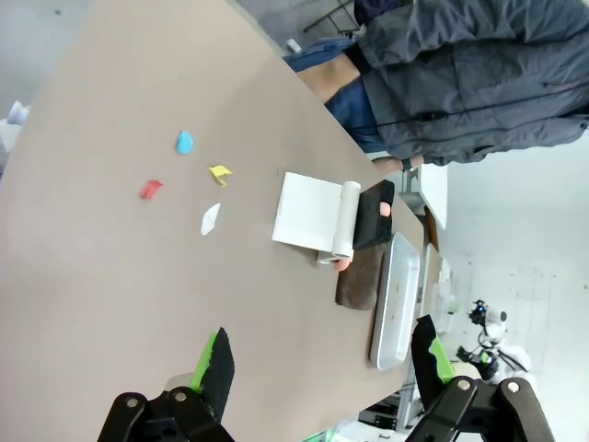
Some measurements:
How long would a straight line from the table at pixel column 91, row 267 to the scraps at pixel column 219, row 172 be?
18.0 centimeters

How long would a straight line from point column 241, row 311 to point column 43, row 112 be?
31.6 centimeters

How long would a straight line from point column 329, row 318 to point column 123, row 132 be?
46.8 centimeters

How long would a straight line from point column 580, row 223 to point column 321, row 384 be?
356.1 centimeters

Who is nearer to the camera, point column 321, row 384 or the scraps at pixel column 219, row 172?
It looks like the scraps at pixel column 219, row 172 is nearer.

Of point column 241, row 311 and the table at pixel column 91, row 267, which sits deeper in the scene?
point column 241, row 311

